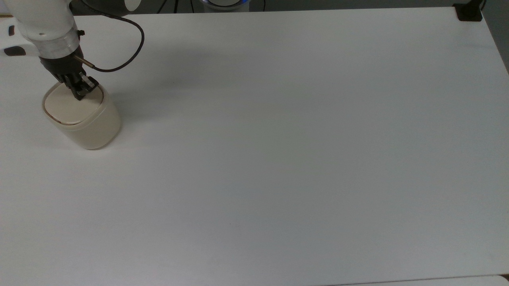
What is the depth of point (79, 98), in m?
0.791
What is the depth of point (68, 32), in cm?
59.9
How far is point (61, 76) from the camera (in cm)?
71.8
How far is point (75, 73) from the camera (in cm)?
68.9
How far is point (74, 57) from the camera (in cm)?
65.7
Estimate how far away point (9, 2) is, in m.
0.513
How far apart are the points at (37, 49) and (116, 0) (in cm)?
16.8
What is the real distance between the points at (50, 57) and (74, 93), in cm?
17.2
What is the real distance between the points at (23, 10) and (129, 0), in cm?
15.2
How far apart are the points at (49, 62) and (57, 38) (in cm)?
7.4
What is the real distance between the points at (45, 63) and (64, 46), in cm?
7.3
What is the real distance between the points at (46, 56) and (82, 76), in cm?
9.4
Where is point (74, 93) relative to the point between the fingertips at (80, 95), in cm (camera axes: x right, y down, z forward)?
-0.3, -0.2, -2.4
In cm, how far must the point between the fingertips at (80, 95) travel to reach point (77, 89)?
5.2
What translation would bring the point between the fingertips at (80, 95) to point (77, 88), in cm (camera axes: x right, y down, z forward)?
1.8, -0.9, -5.2
